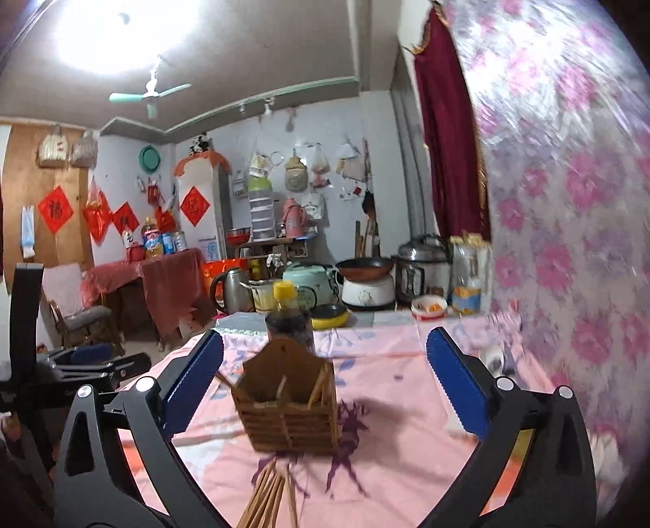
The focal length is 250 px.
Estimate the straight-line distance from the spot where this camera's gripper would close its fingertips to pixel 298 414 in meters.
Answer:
0.25

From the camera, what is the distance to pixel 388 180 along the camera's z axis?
223.6 centimetres

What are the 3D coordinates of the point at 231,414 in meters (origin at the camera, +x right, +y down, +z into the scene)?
(-0.185, 0.306, 0.402)

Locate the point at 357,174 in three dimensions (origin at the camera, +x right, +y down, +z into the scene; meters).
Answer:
(0.329, -0.872, 2.418)

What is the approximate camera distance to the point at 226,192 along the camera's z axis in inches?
102.83

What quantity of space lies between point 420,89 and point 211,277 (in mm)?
2179

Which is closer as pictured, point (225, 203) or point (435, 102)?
point (435, 102)

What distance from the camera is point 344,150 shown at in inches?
94.05

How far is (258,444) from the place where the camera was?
0.31m

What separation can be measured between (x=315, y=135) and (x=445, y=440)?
2.71 meters

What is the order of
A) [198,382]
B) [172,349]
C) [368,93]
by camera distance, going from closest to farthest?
[198,382] < [172,349] < [368,93]

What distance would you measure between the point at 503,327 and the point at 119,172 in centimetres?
339.6

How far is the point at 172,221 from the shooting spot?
267.0cm

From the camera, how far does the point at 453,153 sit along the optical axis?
855 millimetres

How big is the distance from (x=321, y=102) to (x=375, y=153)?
88.6 cm

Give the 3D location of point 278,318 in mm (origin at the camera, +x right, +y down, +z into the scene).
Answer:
(-71, 89, 371)

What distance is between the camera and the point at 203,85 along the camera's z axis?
162.8 cm

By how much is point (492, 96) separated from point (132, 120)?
2993 millimetres

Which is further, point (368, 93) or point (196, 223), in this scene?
point (196, 223)

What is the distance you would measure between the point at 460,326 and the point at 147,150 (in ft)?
11.66

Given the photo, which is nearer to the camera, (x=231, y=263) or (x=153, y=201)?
(x=231, y=263)

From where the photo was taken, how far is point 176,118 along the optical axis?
2082mm

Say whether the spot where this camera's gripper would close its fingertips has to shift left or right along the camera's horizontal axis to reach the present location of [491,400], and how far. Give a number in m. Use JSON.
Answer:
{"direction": "right", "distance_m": 0.052}

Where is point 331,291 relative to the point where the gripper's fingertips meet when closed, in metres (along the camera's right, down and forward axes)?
(0.026, 0.094, 0.925)

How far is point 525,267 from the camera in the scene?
467 mm

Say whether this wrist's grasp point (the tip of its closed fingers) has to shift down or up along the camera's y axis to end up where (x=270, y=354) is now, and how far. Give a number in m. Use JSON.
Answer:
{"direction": "down", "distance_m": 0.105}

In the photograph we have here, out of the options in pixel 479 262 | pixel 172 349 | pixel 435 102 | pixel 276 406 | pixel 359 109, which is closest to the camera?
pixel 276 406
